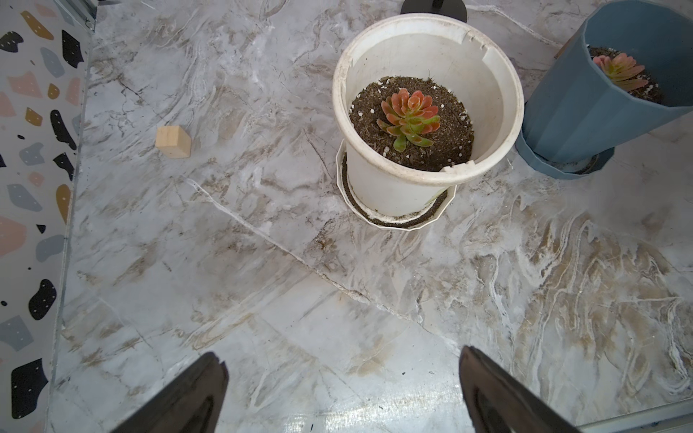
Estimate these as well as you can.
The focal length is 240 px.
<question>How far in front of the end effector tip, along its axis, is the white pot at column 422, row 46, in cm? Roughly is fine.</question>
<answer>approx. 23 centimetres</answer>
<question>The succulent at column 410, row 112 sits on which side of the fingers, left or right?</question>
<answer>right</answer>
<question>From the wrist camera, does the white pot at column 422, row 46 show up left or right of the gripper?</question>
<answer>right</answer>
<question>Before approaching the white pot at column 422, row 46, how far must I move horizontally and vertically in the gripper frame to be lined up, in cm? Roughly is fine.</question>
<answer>right 8 centimetres; up 13 centimetres</answer>
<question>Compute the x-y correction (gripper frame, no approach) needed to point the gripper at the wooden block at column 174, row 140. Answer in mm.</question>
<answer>left 225 millimetres; up 37 millimetres</answer>
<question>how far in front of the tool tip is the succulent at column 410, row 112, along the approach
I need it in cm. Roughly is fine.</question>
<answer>approx. 20 centimetres</answer>
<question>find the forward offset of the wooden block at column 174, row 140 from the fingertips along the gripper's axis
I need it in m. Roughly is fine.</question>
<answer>approx. 0.28 metres</answer>
